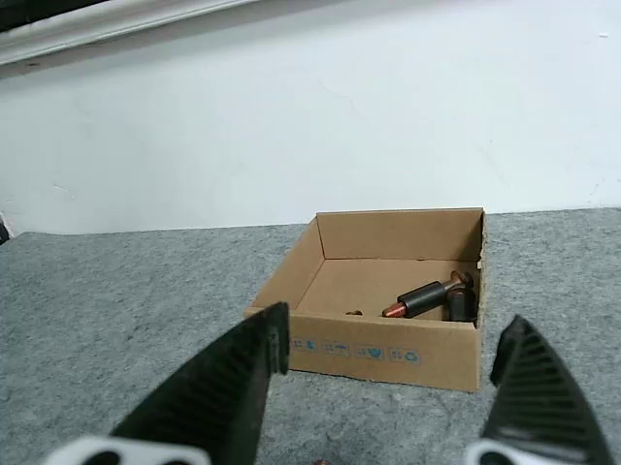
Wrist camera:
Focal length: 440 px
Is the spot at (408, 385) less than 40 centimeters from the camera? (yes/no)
Yes
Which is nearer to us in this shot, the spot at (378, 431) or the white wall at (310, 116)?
spot at (378, 431)
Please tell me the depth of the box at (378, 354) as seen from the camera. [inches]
10.8
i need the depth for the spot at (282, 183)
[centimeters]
50.7
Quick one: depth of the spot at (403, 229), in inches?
15.4
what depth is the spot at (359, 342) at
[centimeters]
27.4
